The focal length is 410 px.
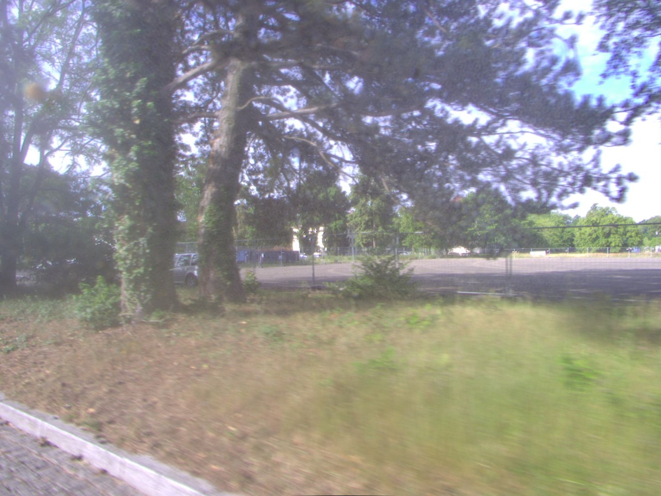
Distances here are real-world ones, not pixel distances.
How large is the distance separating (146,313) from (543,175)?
7967mm

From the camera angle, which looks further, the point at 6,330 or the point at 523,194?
the point at 523,194

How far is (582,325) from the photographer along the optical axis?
586cm

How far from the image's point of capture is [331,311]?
300 inches

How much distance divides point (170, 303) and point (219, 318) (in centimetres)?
87

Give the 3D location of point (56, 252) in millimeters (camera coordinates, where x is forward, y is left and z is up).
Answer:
(12901, 8531, -132)

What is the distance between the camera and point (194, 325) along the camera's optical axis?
6186mm

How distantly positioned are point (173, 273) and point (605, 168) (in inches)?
323

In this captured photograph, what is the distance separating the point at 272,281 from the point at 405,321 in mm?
14445

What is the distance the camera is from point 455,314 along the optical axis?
21.4 feet

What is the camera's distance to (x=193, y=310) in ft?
23.8

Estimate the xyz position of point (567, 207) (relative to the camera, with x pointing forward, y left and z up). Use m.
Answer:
(8.29, -4.91, 0.81)

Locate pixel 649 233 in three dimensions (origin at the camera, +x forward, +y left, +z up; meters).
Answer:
(9.45, -7.60, 0.34)

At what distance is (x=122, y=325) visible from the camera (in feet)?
21.6

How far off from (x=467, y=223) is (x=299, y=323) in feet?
19.0

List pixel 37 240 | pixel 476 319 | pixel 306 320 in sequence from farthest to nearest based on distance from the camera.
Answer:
1. pixel 37 240
2. pixel 306 320
3. pixel 476 319

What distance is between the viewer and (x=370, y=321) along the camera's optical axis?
5.99m

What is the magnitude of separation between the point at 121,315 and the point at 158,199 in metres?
1.87

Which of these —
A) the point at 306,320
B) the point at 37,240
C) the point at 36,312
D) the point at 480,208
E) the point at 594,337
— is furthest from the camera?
the point at 37,240

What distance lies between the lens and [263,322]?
6302 millimetres

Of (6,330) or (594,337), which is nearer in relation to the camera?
(594,337)

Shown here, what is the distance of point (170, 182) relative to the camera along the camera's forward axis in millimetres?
7108

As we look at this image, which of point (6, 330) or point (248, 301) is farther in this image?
point (248, 301)
